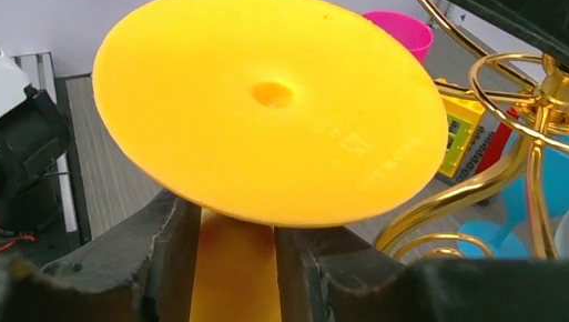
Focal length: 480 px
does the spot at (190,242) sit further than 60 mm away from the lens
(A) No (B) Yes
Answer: B
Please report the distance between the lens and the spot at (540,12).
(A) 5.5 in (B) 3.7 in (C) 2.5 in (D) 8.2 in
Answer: A
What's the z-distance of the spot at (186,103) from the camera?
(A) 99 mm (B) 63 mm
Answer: A
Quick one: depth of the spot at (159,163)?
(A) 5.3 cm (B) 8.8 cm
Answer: B
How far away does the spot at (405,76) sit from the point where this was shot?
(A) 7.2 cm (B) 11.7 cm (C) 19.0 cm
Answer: B
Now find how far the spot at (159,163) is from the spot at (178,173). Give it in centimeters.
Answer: 0.4 cm
